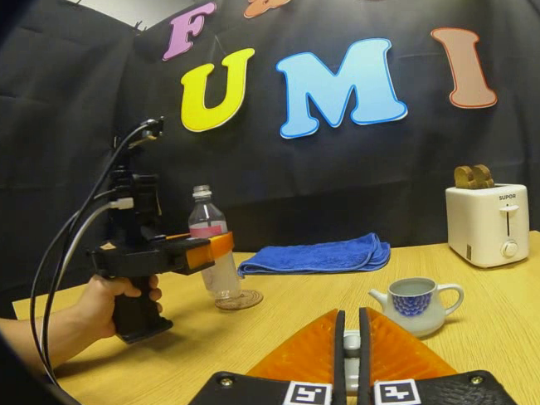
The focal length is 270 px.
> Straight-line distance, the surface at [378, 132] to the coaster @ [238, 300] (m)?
Close to 0.546 m.
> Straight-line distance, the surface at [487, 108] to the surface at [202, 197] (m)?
Close to 0.727 m.
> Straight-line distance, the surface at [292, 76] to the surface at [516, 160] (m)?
Close to 0.697 m.
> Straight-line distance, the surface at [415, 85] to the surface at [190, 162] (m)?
Close to 0.733 m.
